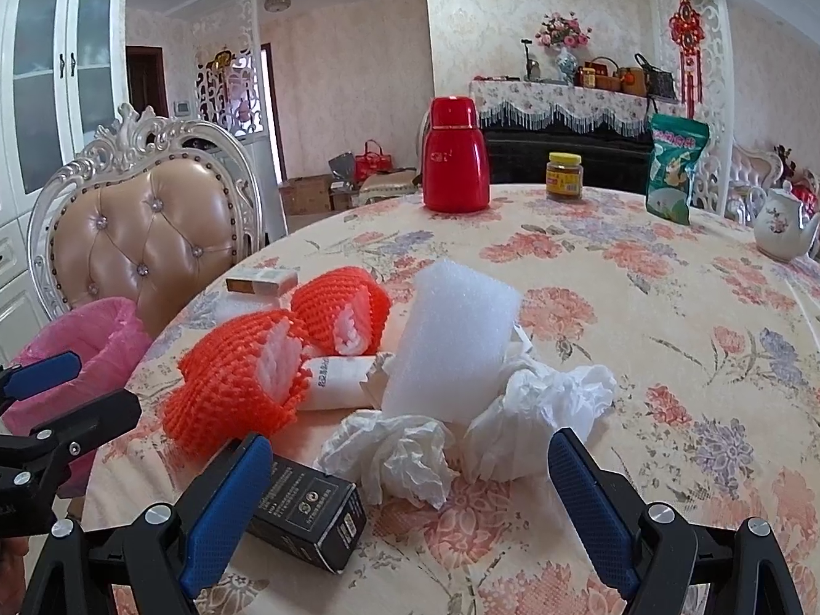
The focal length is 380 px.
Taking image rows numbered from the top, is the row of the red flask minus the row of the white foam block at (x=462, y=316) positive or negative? negative
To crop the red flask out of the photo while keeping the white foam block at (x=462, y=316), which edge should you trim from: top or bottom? top
